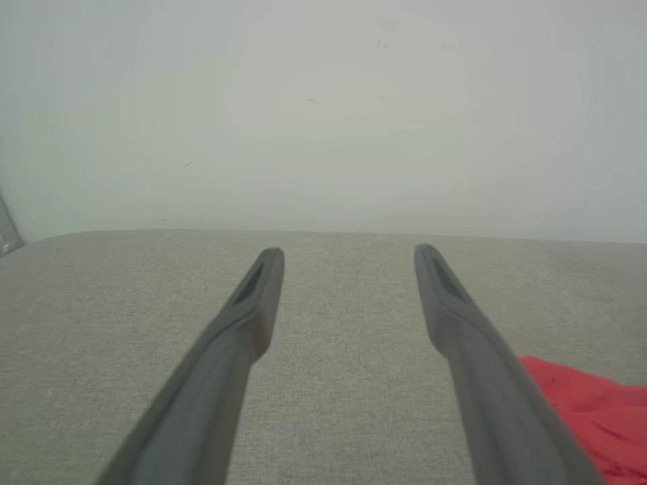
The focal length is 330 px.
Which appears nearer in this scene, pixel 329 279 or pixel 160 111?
pixel 329 279

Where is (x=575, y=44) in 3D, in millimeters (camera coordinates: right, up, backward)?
(422, 335, -488)

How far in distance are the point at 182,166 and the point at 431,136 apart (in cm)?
44.5

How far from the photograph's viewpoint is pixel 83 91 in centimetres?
55.3

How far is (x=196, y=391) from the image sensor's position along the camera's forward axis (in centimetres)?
6.6

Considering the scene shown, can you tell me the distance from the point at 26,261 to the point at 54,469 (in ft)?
1.010

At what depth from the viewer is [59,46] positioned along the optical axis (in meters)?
0.521

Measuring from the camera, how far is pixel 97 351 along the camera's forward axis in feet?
0.947

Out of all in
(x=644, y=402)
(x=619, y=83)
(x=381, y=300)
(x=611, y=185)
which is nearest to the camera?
(x=644, y=402)

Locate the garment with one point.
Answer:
(610,418)

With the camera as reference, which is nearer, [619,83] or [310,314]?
[310,314]

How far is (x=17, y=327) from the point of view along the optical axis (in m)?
0.316

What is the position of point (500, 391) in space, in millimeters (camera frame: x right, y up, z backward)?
(33, -28, -60)

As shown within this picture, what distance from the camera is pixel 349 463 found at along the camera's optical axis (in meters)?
0.210

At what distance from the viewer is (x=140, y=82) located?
0.545 meters

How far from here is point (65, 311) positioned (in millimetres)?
334

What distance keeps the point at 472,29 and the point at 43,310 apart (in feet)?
2.162

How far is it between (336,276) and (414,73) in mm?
374
